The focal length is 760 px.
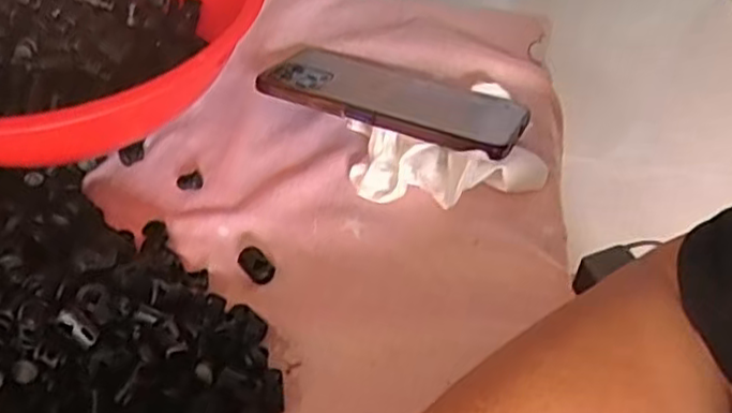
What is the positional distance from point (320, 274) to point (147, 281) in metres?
0.092

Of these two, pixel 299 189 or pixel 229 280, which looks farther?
pixel 299 189

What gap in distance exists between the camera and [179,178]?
442mm

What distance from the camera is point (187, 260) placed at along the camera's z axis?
1.324ft

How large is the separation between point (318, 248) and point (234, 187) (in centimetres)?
7.0

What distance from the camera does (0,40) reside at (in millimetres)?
425

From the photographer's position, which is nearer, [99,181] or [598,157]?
[99,181]

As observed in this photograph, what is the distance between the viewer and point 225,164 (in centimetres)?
45.2

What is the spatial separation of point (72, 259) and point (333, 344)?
0.130 metres

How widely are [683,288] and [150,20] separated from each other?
352 mm

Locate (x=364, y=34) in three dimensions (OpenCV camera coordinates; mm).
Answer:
(-1, -125, 553)

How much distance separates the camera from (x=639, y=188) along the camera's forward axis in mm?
1401

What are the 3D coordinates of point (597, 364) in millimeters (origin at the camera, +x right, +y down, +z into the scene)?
(91, 62, 297)

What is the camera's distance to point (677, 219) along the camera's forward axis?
1440mm

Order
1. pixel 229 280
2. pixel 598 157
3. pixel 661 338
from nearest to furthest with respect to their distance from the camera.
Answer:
pixel 661 338, pixel 229 280, pixel 598 157

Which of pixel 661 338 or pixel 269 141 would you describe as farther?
pixel 269 141

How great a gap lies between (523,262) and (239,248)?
0.506ft

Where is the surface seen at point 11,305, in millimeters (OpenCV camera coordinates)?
(-158, 44, 336)

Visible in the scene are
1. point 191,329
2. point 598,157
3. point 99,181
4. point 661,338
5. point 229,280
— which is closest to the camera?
point 661,338

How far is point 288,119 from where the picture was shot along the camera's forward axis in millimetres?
477

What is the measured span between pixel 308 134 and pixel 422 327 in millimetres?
160

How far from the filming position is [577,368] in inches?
11.61

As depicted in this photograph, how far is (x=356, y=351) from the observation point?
368 mm
